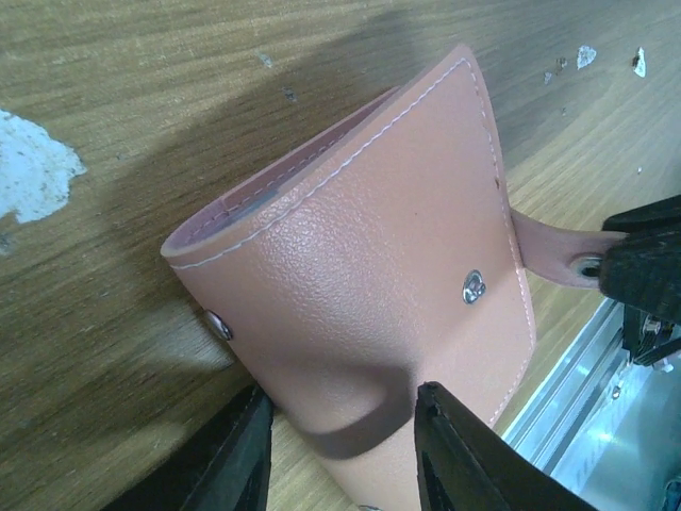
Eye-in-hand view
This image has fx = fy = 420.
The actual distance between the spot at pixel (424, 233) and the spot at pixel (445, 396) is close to 3.4 centimetres.
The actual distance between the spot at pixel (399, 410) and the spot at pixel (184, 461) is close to 5.2 centimetres.
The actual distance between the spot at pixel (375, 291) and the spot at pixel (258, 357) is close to 2.6 centimetres.
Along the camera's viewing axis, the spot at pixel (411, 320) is 9.3 centimetres out.
